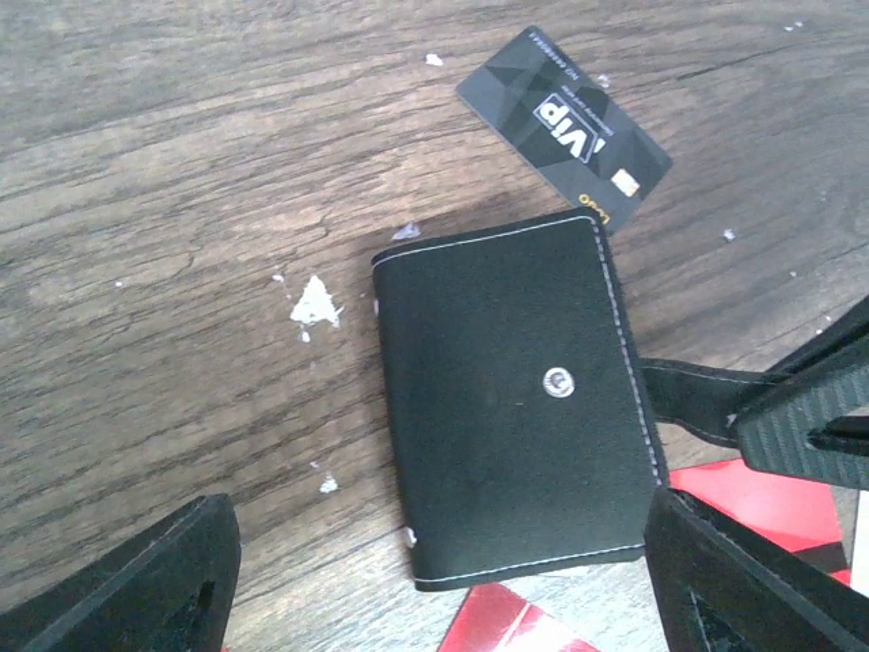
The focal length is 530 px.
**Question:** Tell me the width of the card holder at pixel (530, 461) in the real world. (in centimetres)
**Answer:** 7.7 centimetres.

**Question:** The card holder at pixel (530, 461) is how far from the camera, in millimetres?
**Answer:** 157 millimetres.

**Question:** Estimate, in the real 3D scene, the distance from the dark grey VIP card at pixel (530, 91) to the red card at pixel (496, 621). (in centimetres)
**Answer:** 19.9 centimetres.

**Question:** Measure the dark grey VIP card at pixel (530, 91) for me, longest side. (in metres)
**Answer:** 0.085 metres.

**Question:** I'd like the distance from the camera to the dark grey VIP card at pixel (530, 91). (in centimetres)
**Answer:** 21.8 centimetres.

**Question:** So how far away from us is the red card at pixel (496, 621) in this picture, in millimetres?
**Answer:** 171 millimetres.

